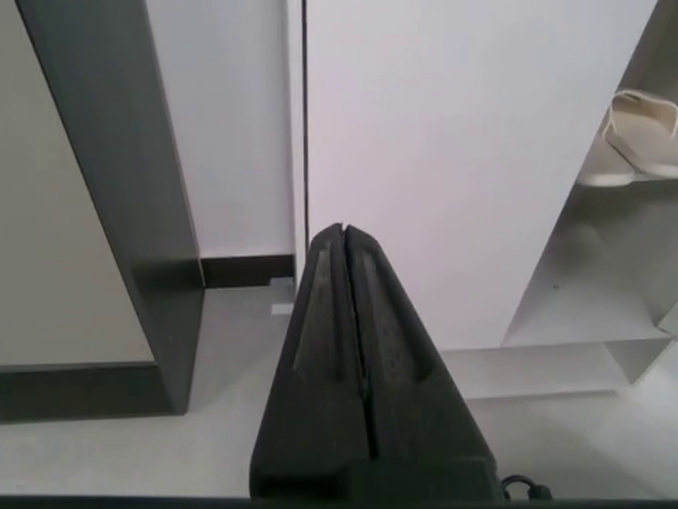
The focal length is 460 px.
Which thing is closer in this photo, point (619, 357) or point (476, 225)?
point (476, 225)

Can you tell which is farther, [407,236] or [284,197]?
[284,197]

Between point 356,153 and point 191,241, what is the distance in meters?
0.346

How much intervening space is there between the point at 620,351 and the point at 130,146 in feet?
2.007

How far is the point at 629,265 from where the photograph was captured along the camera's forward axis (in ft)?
1.842

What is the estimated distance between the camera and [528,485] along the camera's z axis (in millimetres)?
526

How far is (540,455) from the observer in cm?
55.2

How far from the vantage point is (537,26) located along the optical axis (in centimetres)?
29.0

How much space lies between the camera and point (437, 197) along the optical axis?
363mm

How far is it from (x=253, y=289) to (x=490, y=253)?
1.244 feet

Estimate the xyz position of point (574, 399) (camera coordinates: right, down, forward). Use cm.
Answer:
(29.7, 18.4, 60.3)

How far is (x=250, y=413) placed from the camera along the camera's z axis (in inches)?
21.83

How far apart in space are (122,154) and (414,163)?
0.241 m

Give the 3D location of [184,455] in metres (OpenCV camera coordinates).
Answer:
(-0.177, 0.230, 0.513)

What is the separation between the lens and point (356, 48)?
0.943 feet

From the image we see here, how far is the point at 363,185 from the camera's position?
35.2 centimetres

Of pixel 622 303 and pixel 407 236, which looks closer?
pixel 407 236

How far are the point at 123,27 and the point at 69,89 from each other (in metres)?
0.125

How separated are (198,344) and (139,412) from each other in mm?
116

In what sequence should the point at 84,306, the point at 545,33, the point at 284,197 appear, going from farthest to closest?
the point at 284,197 > the point at 84,306 > the point at 545,33

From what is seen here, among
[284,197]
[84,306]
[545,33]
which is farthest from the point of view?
[284,197]

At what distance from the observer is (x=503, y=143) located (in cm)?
33.8

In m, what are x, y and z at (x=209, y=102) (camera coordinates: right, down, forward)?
(-0.144, -0.169, 0.509)
